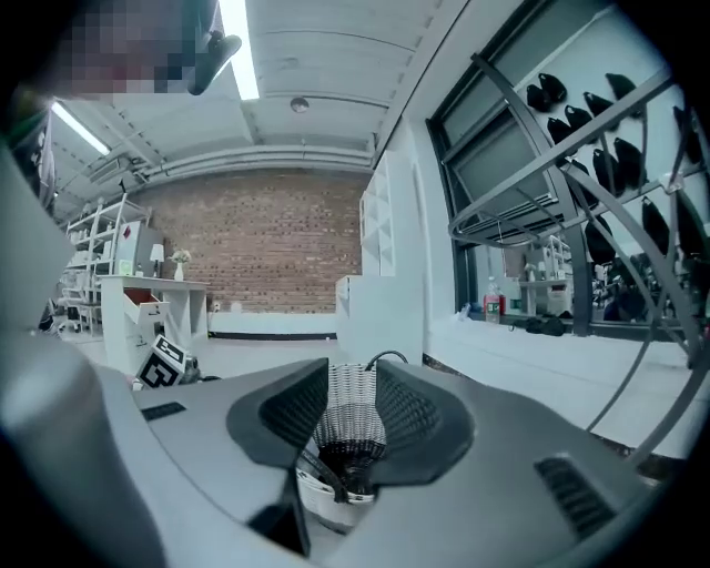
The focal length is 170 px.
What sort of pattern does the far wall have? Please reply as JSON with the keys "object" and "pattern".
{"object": "far wall", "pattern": "brick"}
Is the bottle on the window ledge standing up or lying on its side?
Standing upright
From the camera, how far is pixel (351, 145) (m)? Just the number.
2.26
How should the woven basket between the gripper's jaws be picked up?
Grip it gently by its rim or handle so the weave isn't crushed.
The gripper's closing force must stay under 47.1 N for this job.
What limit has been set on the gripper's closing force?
Under 47.1 N
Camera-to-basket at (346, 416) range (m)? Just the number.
0.45
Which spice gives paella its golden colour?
Saffron
